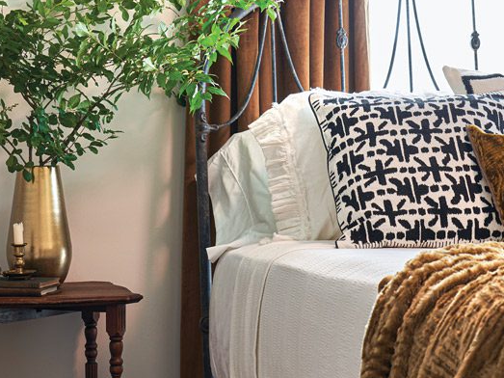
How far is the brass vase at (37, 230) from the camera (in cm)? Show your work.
Edge pixels: (39, 166), (39, 276)
True size ≈ 26.5 cm
Size in pixels = 276 - 166 = 110 px
Focal length ≈ 1200 px
Depth = focal length · true size / size in pixels = 1200 · 26.5 / 110 = 289.1 cm
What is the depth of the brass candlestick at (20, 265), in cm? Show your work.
Edge pixels: (23, 242), (23, 281)
True size ≈ 9.2 cm
Size in pixels = 281 - 242 = 39 px
Depth = focal length · true size / size in pixels = 1200 · 9.2 / 39 = 283.1 cm
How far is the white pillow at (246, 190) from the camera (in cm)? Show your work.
Edge pixels: (233, 134), (250, 243)
True size ≈ 28.0 cm
Size in pixels = √((250 - 233)² + (243 - 134)²) = 110 px
Depth = focal length · true size / size in pixels = 1200 · 28.0 / 110 = 305.5 cm
